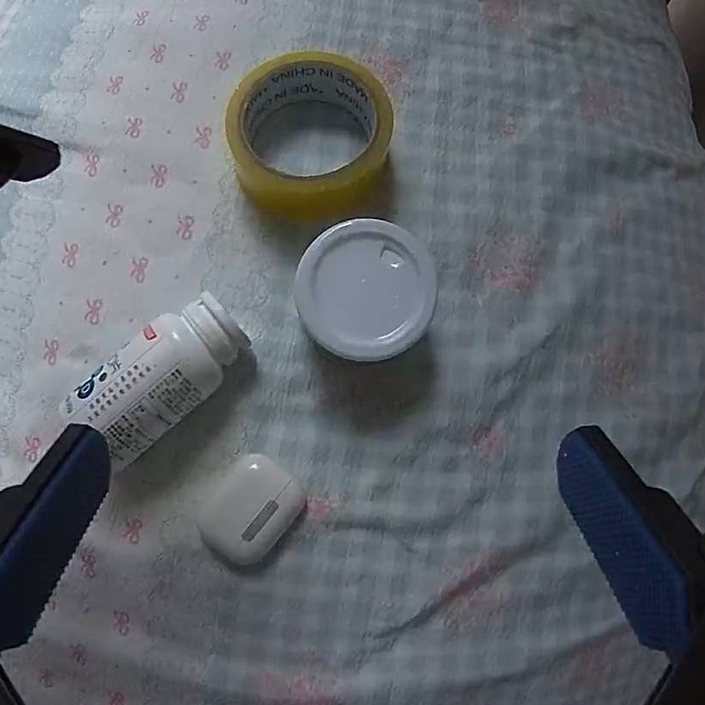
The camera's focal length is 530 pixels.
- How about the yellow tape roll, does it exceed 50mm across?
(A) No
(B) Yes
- (B) Yes
